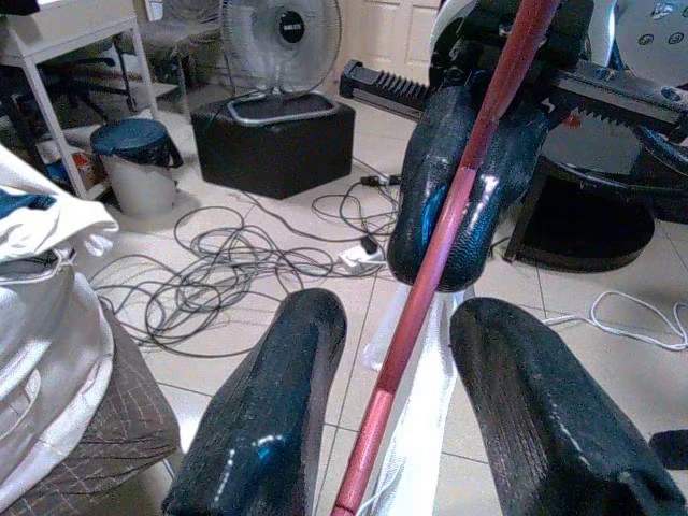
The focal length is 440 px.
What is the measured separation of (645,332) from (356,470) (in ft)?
5.287

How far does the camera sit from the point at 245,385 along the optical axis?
66 mm

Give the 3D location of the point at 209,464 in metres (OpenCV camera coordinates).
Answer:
(-0.018, 0.027, 0.056)

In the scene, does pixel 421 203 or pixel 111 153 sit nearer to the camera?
pixel 421 203

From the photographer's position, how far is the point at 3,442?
0.477 metres

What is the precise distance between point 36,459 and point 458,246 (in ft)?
2.076

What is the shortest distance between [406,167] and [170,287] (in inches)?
50.76

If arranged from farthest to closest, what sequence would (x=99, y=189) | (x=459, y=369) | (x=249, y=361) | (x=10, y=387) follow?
(x=99, y=189)
(x=10, y=387)
(x=459, y=369)
(x=249, y=361)

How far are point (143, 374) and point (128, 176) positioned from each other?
96.6 centimetres

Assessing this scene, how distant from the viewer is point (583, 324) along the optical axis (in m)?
1.359

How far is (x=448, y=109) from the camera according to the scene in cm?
13.2

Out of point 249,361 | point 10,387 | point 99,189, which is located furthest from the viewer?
point 99,189

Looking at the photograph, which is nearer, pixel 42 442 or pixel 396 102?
pixel 396 102

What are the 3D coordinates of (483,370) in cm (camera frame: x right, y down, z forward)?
(2.7, 2.2, 8.6)

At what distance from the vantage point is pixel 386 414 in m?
0.080

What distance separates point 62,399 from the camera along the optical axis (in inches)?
21.92

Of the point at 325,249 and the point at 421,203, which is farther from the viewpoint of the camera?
the point at 325,249

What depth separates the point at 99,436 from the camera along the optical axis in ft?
1.897

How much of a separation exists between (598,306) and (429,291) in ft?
5.152

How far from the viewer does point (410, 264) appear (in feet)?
0.366

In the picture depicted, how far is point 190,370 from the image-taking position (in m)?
1.093

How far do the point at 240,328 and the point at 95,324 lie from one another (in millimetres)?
575

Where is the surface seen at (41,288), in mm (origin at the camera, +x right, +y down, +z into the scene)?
(-328, 30, 461)
